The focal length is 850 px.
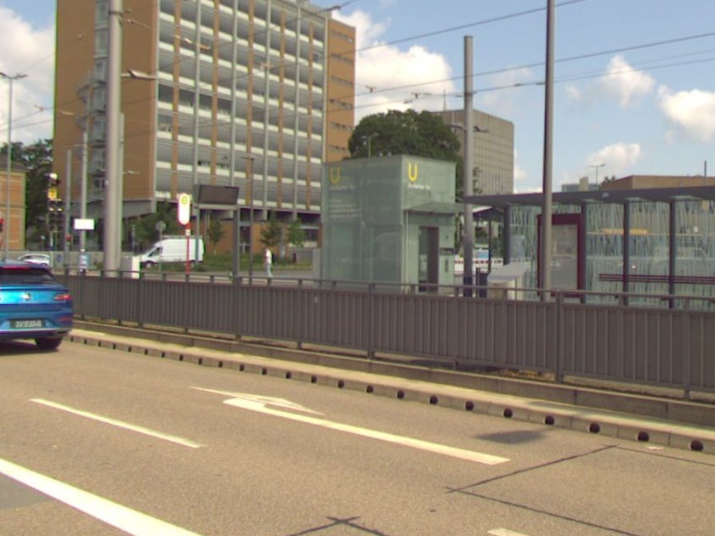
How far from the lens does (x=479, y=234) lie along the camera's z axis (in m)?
26.1

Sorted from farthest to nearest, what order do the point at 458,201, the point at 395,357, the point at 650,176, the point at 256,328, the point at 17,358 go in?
the point at 650,176
the point at 458,201
the point at 256,328
the point at 17,358
the point at 395,357

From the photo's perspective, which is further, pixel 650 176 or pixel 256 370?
pixel 650 176

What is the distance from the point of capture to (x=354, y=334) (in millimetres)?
11009

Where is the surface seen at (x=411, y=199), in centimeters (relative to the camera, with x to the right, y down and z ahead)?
(167, -201, 2533)

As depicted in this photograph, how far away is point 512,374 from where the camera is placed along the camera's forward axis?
377 inches

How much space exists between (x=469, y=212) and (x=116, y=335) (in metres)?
15.3

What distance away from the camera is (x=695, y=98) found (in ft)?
25.2

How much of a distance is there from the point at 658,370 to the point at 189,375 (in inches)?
251

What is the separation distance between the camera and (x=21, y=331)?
36.1 feet

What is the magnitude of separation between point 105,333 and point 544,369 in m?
5.86

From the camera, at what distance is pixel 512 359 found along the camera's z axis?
9106mm

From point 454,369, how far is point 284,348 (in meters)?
3.06

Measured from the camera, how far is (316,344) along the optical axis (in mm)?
11481

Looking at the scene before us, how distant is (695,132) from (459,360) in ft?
11.9

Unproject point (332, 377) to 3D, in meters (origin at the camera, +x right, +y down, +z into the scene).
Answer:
(-0.27, 1.29, 10.47)

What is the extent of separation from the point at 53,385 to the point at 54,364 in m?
2.12

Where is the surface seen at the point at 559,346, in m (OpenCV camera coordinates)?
(2.12, 0.79, 8.69)

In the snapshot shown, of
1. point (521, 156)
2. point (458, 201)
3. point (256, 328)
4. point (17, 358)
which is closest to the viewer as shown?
point (17, 358)

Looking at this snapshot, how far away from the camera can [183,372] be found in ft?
39.1

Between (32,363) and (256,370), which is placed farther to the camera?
(32,363)

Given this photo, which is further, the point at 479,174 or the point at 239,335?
the point at 479,174

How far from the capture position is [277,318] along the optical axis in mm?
12104
